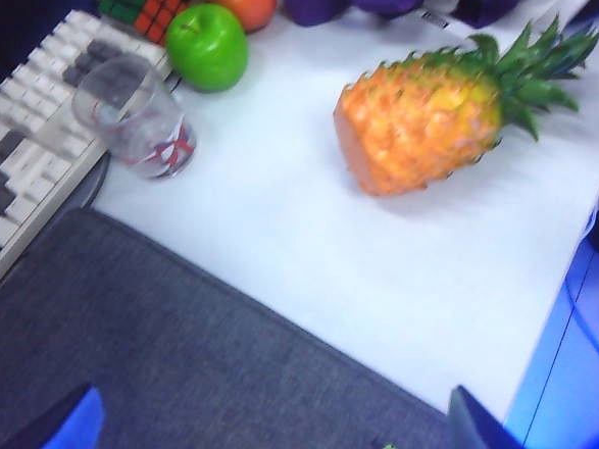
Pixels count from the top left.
Input: Relative to the gripper's fingertips, which is farther away, the pineapple or the keyboard at <39, 152>?
Output: The keyboard.
Input: Assess: does a 20 centimetres forward motion of the gripper take the fingertips past the green apple?
Output: Nope.
Input: Quick one: is the green apple right or left of the gripper in the frame?
Output: Left.
Input: vertically in the picture, does the pineapple go down or up to reach the green apple?
Output: Up.
